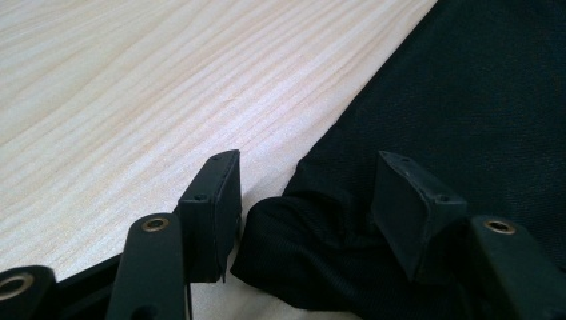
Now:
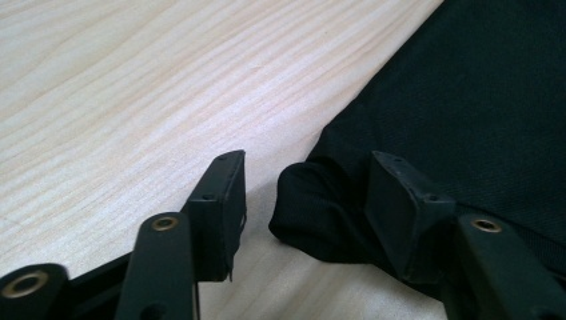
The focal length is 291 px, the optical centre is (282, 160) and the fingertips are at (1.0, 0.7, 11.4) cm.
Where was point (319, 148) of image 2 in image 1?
[297, 182]
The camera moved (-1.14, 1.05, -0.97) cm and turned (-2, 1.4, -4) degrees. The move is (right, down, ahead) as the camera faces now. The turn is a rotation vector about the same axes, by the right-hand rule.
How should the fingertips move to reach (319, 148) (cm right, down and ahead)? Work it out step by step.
Match in image 1: (297, 182)
Lens distortion: small
With the camera's turn undone = (297, 182) rotated by (2, -1.4, 4) degrees = (289, 173)
Parallax in x = 289 - 319 = -30 px
Pixels from centre = 289 - 282 = 7 px
Depth = (focal length × move right - pixels from centre × move ahead) / parallax = (291 × (-1.14) - 7 × (-0.97)) / (-30) = (-331.74 - (-6.79)) / (-30) = -324.95 / (-30) = 10.8 cm
Right of the camera = (x - centre x) × depth / focal length = (319 - 282) × 10.8 / 291 = 1.4 cm
Down from the camera = (y - centre y) × depth / focal length = (148 - 160) × 10.8 / 291 = -0.4 cm
From the fingertips = (right, down, depth) - fingertips = (1.4, -0.4, 10.8) - (1.0, 0.7, 11.4) = (0.4, -1.1, -0.6) cm
Between the fingers? maybe
